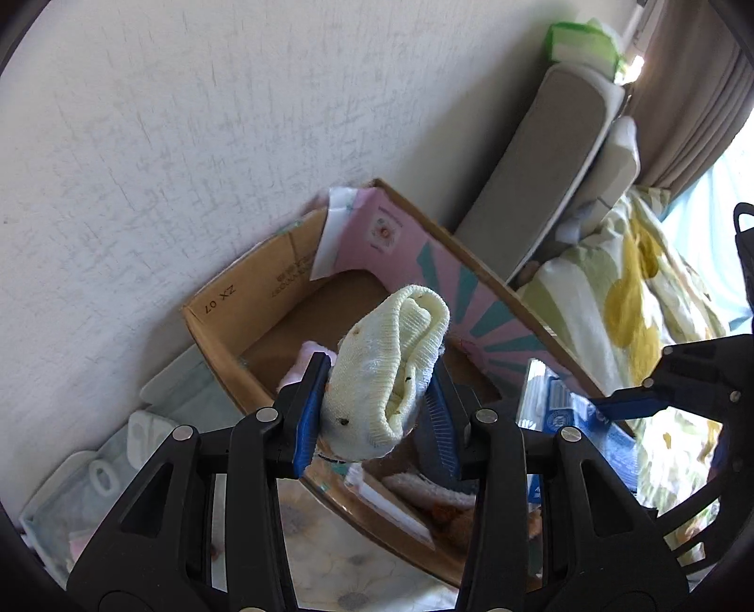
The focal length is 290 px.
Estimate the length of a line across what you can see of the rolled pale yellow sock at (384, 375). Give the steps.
True size ~ 3.5 cm
Endpoints: (337, 359), (425, 389)
Apparent size = sqrt((425 - 337)**2 + (389 - 359)**2) = 93 px
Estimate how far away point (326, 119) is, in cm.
16.3
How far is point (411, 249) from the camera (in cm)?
23.7
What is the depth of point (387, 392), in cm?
9.3
